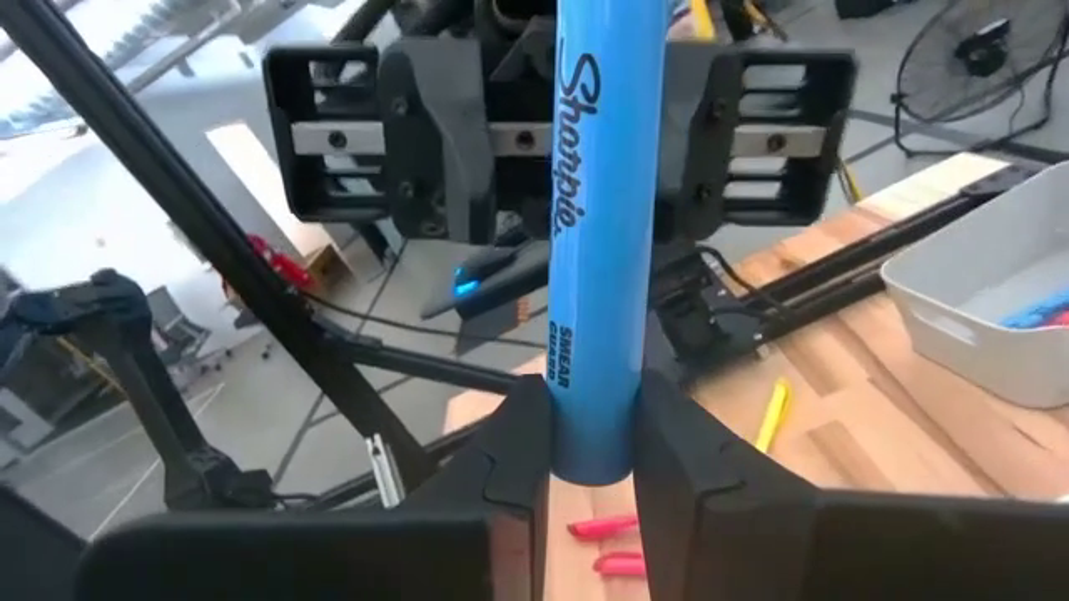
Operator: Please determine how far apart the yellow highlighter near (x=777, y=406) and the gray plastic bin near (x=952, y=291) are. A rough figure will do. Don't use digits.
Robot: Eighteen centimetres.
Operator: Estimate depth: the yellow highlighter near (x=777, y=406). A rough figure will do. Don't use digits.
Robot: Forty-nine centimetres.
